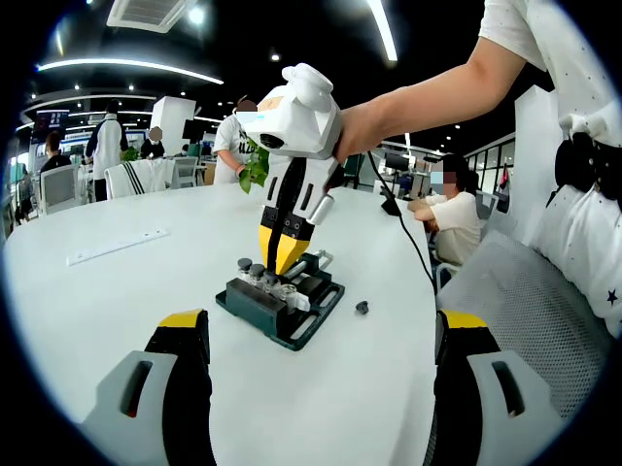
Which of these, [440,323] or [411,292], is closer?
[440,323]

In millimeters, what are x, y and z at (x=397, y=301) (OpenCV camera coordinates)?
(132, 124, 305)

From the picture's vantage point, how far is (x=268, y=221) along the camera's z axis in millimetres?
218

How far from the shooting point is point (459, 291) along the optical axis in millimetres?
277

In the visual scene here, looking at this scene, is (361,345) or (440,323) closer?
(440,323)

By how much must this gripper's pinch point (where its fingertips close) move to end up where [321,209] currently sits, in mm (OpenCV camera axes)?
(-1, -75, 77)

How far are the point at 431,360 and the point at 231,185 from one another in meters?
1.363

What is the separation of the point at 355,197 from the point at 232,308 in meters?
1.285

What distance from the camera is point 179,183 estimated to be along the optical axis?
40.01 inches

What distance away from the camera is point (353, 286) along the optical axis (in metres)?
0.337

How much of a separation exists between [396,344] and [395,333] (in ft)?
0.065

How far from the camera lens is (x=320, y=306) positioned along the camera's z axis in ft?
0.899

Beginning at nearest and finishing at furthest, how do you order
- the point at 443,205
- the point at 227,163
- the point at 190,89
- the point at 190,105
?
the point at 443,205, the point at 227,163, the point at 190,89, the point at 190,105

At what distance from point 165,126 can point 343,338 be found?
6.588 meters

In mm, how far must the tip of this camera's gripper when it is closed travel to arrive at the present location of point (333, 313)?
163

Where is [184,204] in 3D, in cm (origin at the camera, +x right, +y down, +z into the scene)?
(-52.8, -8.7, 68.1)

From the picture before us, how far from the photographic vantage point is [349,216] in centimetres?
83.0

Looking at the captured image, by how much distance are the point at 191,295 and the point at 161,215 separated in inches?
18.06

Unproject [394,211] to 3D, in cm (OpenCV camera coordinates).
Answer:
(39.4, -7.9, 101.5)

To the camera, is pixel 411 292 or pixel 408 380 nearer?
pixel 408 380

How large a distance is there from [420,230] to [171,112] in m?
6.667

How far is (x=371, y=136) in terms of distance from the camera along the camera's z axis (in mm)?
203

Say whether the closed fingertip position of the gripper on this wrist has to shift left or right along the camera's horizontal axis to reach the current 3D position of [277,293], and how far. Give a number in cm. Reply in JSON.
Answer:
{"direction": "left", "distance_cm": 4.9}

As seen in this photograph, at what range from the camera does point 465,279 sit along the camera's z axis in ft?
0.915

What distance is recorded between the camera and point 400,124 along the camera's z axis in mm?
206

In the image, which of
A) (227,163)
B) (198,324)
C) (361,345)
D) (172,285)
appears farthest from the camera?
(227,163)

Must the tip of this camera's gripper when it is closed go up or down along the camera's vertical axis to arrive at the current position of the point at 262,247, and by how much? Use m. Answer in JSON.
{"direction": "up", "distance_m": 0.036}
